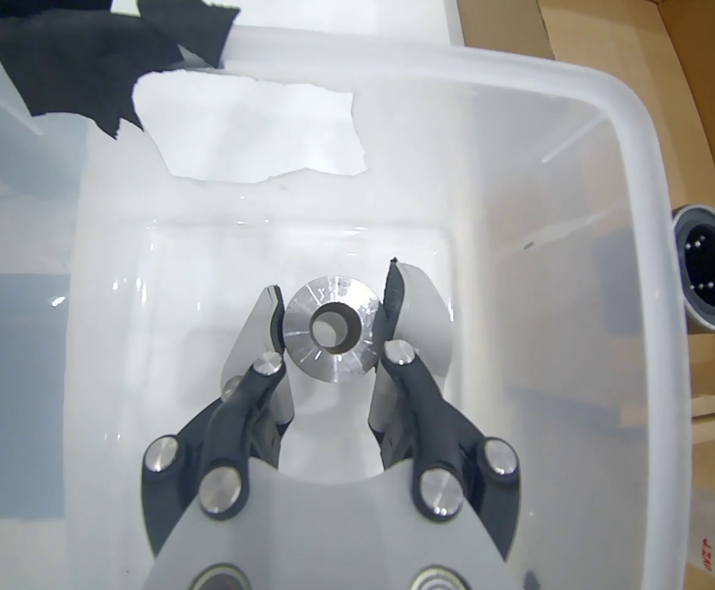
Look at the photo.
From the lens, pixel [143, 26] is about 0.062 m away.
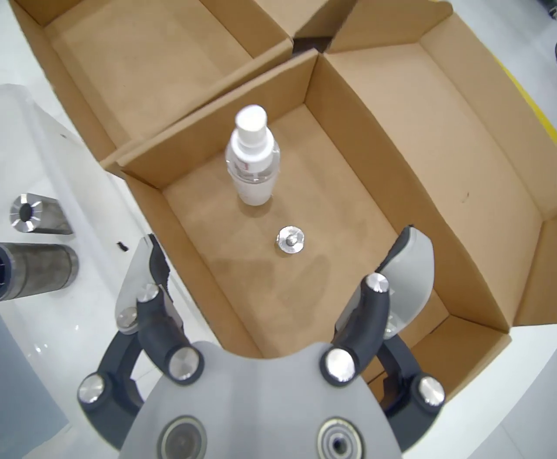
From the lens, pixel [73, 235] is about 0.229 m away.
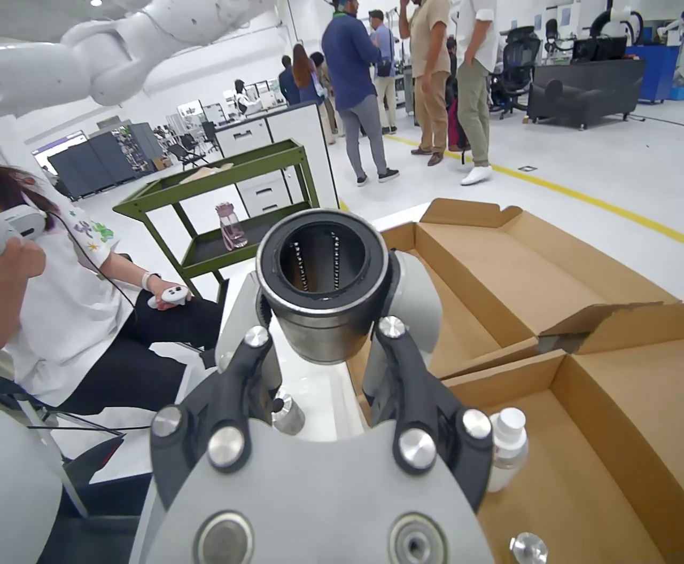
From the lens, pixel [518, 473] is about 0.230 m away.
